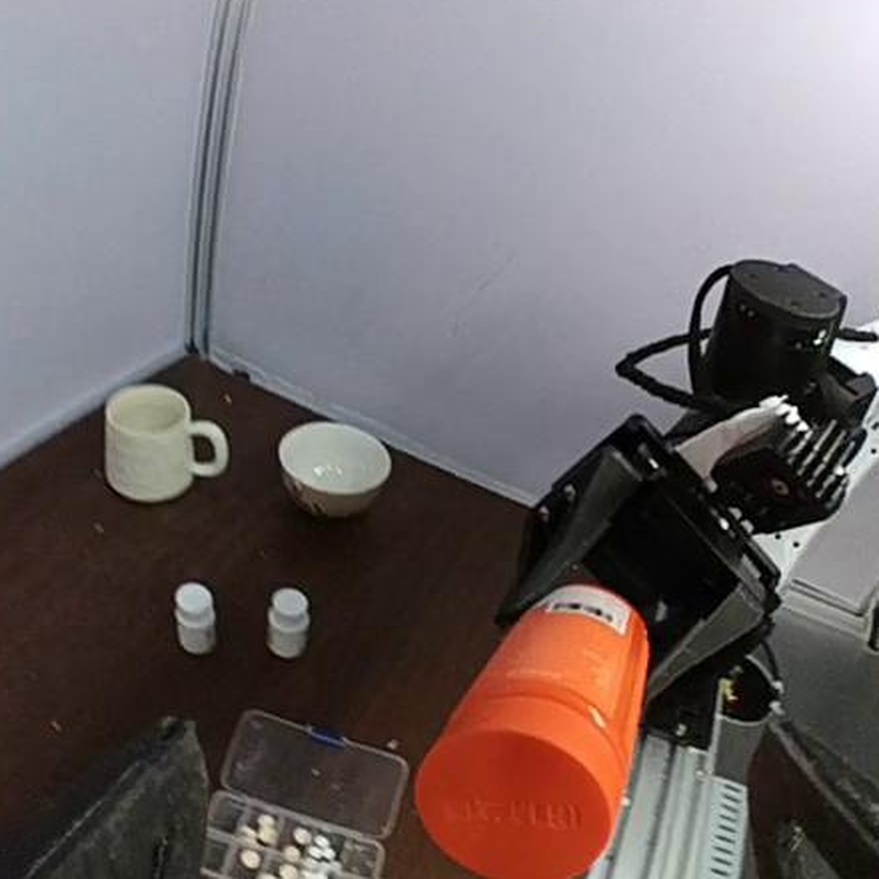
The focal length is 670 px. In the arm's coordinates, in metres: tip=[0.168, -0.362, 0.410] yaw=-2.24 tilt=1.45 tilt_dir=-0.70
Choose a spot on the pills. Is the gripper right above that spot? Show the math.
Pills: at (302, 836)
Spot straight below the gripper: below the image
Offset right in the image ~ -0.029 m
Offset up in the image ~ 0.142 m
Image right, in the arm's axes = (cos(yaw), sin(yaw)) = (cos(-2.24), sin(-2.24)) = (-0.620, -0.784)
Image up, in the arm's axes = (-sin(yaw), cos(yaw)) = (0.784, -0.620)
Move = offset right * image right + offset up * image up = -0.029 * (-0.620, -0.784) + 0.142 * (0.784, -0.620) = (0.129, -0.065) m
Goal = tip + move = (0.168, -0.362) + (0.129, -0.065) = (0.297, -0.427) m
Length of the move = sqrt(0.129**2 + (-0.065)**2) = 0.144 m
Lined up (within 0.02 m)? 0.144 >= 0.02, so no
